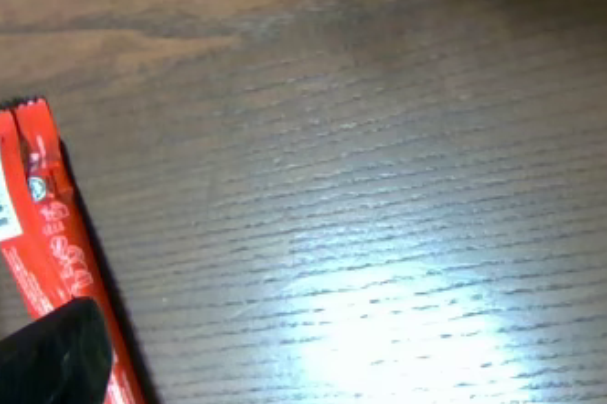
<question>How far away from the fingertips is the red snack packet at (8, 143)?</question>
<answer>16 centimetres</answer>
